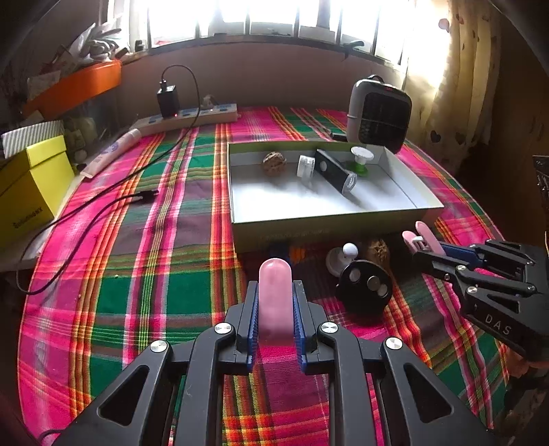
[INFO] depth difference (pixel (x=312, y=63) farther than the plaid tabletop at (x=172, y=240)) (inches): 11.1
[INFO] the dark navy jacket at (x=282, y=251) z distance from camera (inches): Not visible
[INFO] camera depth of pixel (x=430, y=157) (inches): 15.4
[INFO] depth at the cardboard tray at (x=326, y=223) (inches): 6.6
